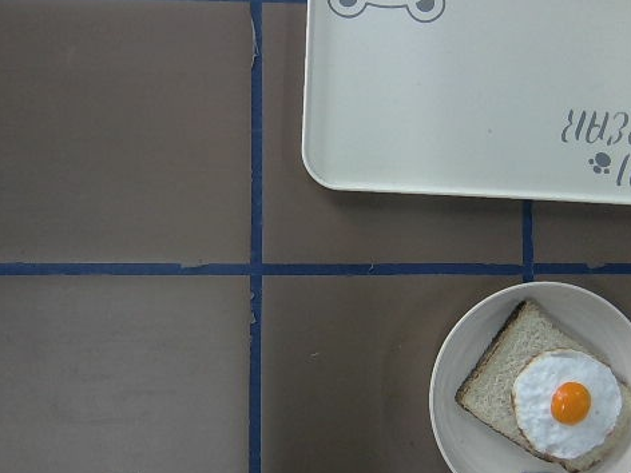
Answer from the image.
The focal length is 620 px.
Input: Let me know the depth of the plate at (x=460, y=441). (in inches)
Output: Close to 20.8 inches.
